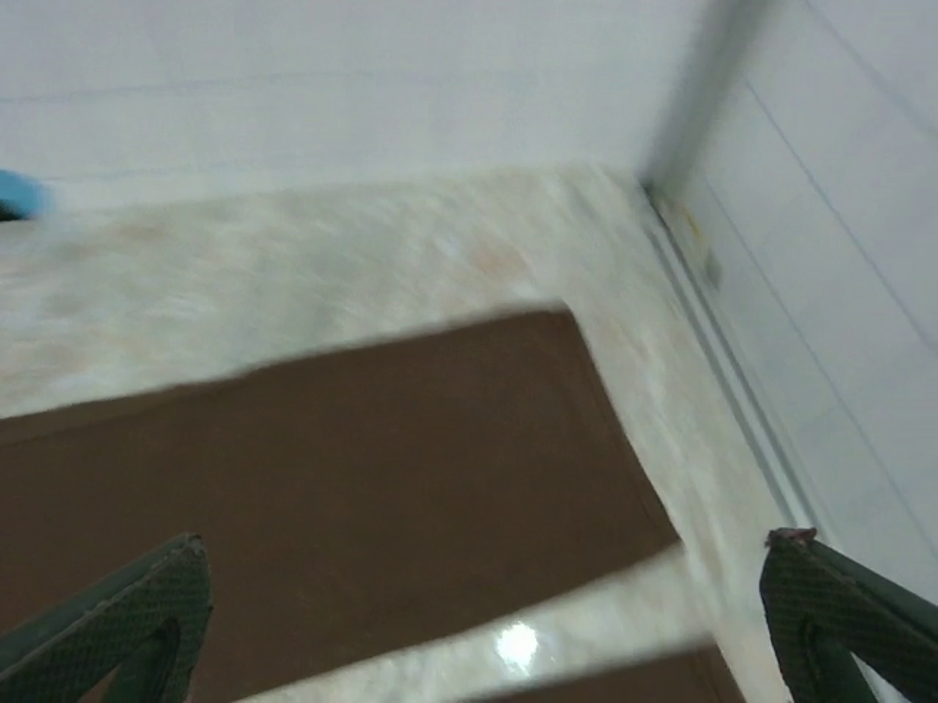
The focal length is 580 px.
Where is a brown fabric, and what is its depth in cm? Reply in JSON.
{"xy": [396, 494], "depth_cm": 39.7}
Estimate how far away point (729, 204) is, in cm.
53.4
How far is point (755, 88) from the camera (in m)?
0.475
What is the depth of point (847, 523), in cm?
42.4
